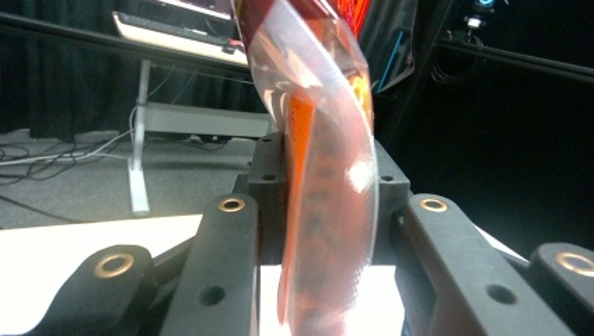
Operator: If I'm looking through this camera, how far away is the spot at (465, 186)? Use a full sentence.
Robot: The camera is separated from the spot at (465, 186) by 1.246 m.
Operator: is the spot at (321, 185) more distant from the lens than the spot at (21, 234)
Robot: no
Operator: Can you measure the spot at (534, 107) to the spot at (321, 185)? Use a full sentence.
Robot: The straight-line distance between the spot at (534, 107) and the spot at (321, 185) is 1.299 m.
